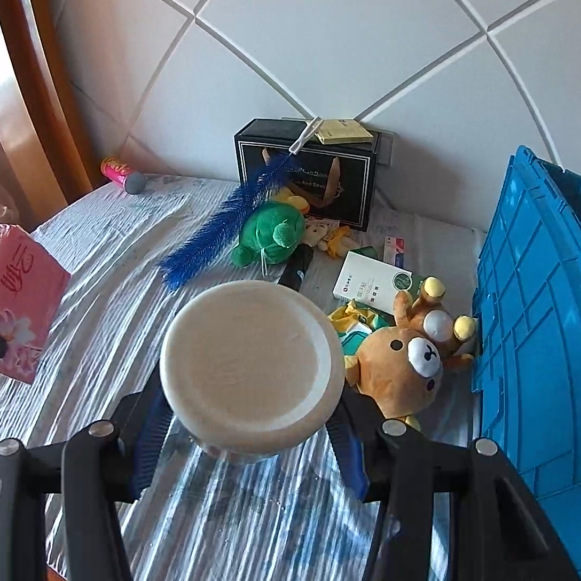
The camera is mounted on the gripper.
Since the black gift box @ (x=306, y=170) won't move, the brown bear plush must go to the left in the image to meet it.
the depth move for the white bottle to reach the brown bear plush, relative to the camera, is farther
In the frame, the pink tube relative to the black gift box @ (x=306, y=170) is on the left.
